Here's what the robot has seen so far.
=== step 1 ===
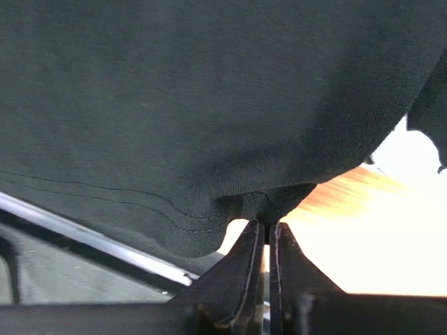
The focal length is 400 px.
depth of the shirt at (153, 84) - 14.5 centimeters
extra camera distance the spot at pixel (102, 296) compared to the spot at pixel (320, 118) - 9.7 centimeters
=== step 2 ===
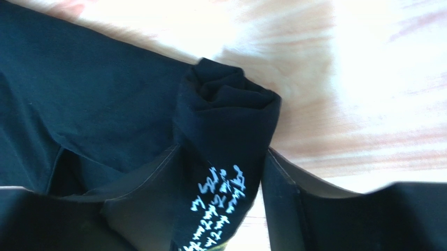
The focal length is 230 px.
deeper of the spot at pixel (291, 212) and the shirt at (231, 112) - the shirt at (231, 112)
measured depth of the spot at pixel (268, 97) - 12.8 centimeters
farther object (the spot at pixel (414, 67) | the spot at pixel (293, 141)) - the spot at pixel (293, 141)
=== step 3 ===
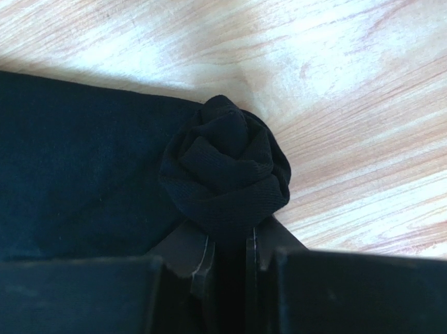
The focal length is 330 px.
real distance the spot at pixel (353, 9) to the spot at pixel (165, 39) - 7.6 centimeters
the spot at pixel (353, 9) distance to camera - 12.6 centimeters
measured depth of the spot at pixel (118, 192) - 16.3 centimeters
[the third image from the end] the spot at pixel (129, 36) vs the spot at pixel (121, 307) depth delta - 10.6 centimeters
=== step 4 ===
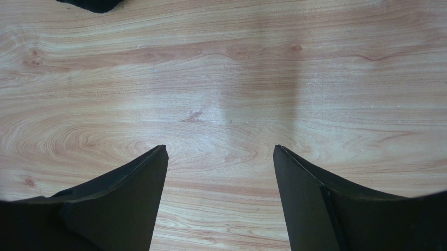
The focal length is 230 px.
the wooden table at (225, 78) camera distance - 20.7 centimeters
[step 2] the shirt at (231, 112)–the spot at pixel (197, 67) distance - 4.0 centimeters
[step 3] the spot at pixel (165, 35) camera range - 13.6 centimeters
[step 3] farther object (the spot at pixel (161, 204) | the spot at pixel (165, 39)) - the spot at pixel (161, 204)
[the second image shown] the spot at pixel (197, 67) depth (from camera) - 13.8 centimeters
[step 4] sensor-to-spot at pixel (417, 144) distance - 18.4 centimeters
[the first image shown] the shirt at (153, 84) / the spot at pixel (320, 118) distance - 6.0 centimeters
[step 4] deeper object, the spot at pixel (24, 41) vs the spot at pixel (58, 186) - the spot at pixel (58, 186)
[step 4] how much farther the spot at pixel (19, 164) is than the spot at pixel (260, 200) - 6.9 centimeters
